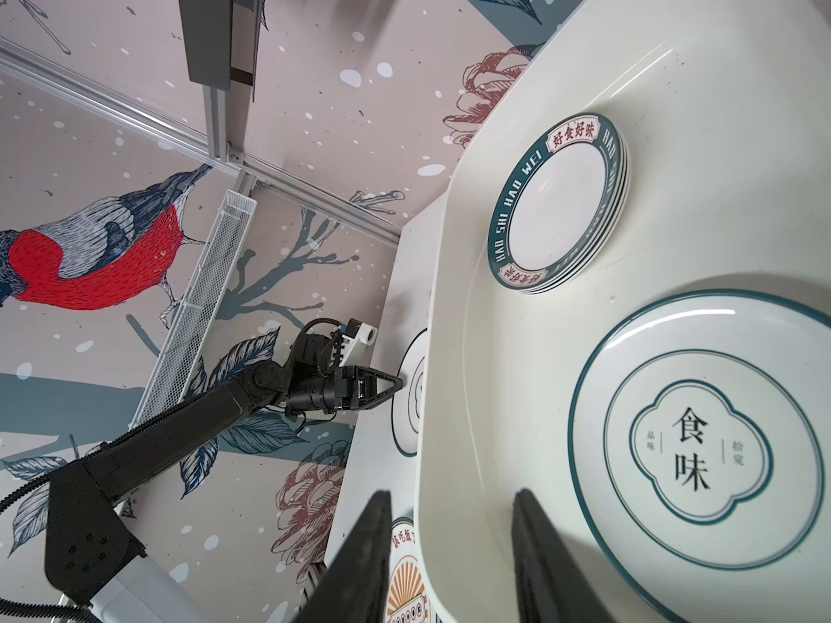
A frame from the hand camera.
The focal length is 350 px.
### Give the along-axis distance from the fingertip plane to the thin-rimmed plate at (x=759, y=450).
That'd be 7.4 centimeters.

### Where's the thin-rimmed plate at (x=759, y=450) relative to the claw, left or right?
Should be right.

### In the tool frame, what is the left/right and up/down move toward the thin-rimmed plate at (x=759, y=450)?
It's 17.0 centimeters to the right and 6.4 centimeters down.

